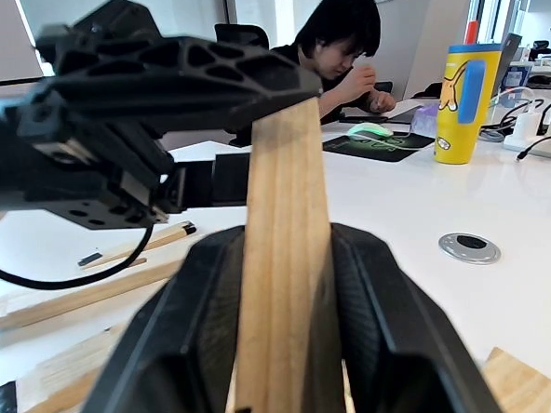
Find the distance between the wooden leg @ (285,202) and the camera. Give it in mm.
93 mm
Estimate the depth separation of pixel (549,139) relative to pixel (163,246). Give it in mm.
227 mm
Given 230 mm, is pixel (471,167) nearer the camera than that? Reply YES or NO.
NO
